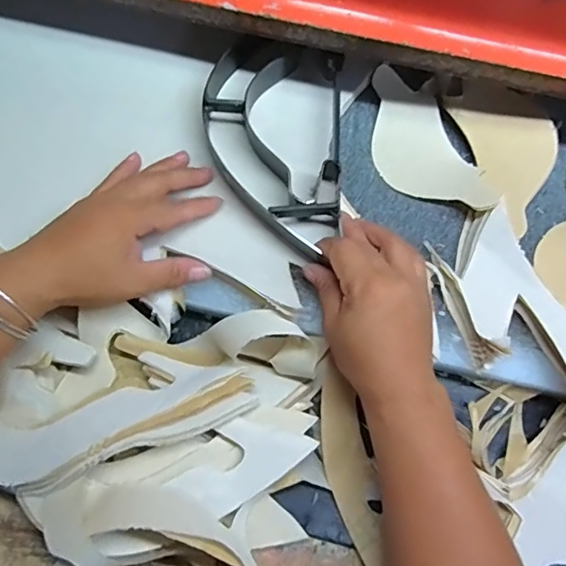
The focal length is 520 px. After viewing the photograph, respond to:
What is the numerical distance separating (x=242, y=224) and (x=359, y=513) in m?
0.24

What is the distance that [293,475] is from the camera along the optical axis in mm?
387

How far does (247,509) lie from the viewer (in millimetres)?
381

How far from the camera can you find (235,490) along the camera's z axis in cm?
37.5

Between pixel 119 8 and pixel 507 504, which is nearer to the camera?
pixel 507 504

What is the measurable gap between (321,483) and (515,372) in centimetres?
17.3

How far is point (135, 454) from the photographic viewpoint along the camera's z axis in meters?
0.38

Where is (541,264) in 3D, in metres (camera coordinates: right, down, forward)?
(0.219, -0.016, 0.426)

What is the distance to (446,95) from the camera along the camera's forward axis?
1.474 ft

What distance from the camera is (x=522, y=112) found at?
0.43 metres

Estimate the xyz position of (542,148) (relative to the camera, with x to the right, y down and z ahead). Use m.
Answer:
(0.223, -0.115, 0.424)

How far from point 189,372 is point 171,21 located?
0.30 metres

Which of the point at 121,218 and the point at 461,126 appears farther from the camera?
the point at 461,126

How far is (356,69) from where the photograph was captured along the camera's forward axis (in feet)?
1.49

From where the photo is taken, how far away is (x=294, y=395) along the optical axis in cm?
41.9

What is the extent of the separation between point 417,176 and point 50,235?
300 millimetres

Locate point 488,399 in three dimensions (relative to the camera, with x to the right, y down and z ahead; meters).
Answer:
(0.171, 0.096, 0.426)

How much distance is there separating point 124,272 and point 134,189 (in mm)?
63

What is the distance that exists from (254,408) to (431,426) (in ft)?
0.43

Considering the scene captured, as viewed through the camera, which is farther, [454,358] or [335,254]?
[454,358]

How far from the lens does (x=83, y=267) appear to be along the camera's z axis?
37.4 centimetres
